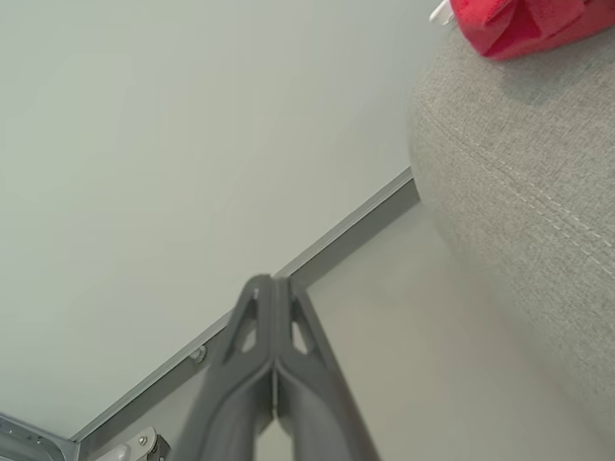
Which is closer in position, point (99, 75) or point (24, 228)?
point (99, 75)

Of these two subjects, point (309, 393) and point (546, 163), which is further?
point (546, 163)

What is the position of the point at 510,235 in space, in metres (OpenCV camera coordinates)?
(0.109, 0.003, 0.272)

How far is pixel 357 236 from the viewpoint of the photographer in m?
0.83

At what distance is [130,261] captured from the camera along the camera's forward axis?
698mm

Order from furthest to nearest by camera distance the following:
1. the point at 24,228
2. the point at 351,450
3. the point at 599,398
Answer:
the point at 24,228 → the point at 599,398 → the point at 351,450

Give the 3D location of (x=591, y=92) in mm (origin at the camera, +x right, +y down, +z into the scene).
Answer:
(134, -65, 243)

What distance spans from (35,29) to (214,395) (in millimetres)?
583

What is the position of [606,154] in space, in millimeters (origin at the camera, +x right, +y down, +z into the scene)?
(131, -33, 225)

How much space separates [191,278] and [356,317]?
261 millimetres

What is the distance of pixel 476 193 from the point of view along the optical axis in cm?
30.1

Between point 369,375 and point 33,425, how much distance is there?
2.062ft

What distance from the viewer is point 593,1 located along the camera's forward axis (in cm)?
23.3

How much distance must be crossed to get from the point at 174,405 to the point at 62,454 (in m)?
0.23

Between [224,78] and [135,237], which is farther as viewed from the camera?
[135,237]

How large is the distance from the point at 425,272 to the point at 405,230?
9.9 centimetres

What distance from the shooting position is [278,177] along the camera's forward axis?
0.69 m

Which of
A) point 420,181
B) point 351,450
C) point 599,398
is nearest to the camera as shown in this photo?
point 351,450

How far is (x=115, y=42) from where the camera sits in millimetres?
546

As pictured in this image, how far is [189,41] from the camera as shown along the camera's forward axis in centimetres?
56.8

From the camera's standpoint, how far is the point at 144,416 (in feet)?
2.93

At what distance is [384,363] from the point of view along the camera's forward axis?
64.7cm

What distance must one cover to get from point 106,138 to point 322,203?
319mm
